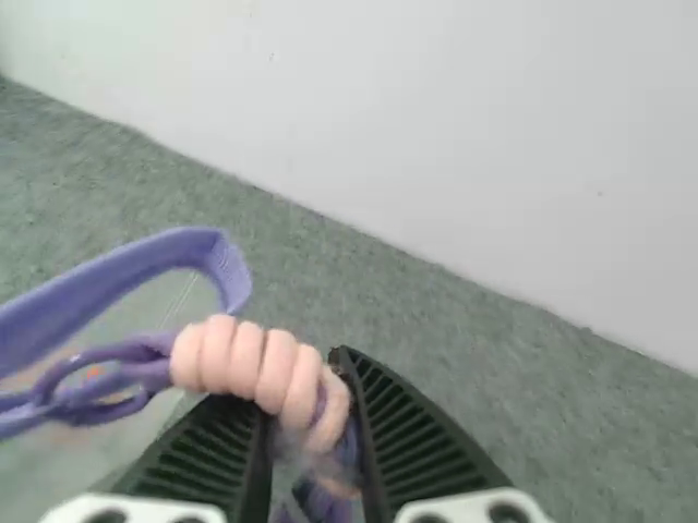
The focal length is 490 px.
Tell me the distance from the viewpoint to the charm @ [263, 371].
I'd say 9.4 cm.
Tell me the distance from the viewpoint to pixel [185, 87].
I'd say 41.0 cm.
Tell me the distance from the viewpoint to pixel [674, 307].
I'd say 41.0 cm.
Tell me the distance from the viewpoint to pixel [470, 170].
I'd say 38.5 cm.
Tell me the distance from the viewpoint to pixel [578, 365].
I'd say 41.6 cm.
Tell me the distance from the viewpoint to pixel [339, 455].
I'd say 9.7 cm.
